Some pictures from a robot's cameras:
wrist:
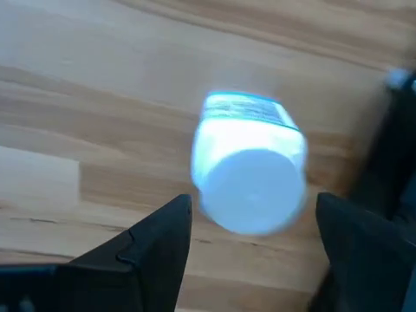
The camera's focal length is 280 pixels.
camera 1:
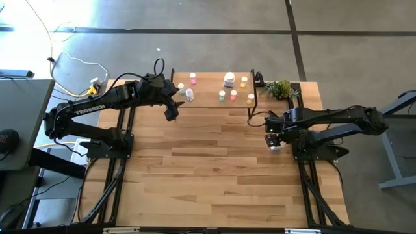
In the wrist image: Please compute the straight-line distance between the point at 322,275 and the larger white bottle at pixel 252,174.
0.19 meters
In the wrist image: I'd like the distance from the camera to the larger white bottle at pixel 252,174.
0.10 meters
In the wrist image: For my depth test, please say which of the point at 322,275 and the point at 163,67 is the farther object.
the point at 322,275
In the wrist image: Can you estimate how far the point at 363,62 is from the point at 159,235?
0.16 meters
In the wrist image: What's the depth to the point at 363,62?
0.16 meters
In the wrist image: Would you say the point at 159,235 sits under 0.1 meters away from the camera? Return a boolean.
true
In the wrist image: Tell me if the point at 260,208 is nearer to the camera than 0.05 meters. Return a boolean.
false
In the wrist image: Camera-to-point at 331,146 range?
0.19 meters
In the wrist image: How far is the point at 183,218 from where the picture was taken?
0.09 meters
